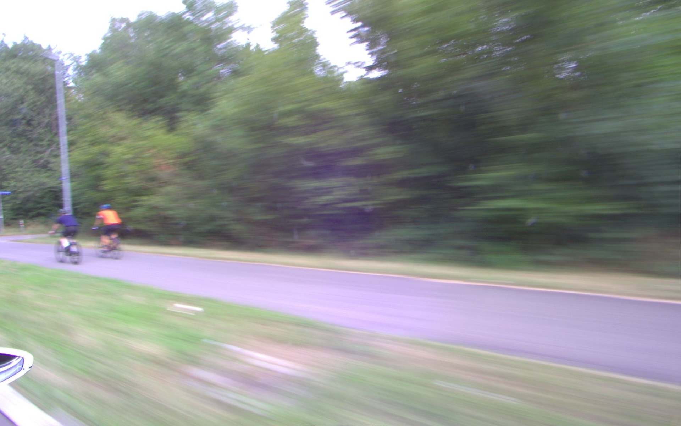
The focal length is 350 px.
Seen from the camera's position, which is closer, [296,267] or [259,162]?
[296,267]

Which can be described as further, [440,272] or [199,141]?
[199,141]

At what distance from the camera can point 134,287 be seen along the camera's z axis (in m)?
7.33

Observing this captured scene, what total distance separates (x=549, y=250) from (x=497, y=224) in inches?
42.8

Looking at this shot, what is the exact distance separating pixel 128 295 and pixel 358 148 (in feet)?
20.5

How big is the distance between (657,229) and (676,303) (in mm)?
2487

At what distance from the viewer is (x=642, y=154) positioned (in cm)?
656

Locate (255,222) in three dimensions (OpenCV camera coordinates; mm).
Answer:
(-3067, 118, 12465)

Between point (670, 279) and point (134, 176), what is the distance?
17.5 m

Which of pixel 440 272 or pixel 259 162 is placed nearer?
pixel 440 272

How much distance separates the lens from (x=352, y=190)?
35.3ft

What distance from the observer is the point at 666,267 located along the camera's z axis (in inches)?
242

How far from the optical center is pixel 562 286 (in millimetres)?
5825

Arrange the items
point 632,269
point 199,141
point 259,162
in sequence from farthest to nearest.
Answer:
point 199,141, point 259,162, point 632,269

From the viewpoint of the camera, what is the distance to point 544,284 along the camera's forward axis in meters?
6.05

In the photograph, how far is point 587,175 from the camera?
8.07 meters

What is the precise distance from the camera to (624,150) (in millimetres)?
6821

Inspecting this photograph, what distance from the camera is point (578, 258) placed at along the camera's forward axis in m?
6.84

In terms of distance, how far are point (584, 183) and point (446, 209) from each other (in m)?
5.12

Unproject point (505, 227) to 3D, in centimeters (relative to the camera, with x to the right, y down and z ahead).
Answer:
(330, 15, 698)

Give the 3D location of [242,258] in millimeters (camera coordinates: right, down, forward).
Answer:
(-2821, 1065, 9920)

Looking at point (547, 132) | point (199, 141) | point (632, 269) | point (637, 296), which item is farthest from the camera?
point (199, 141)

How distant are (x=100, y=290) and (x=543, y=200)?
9141 mm
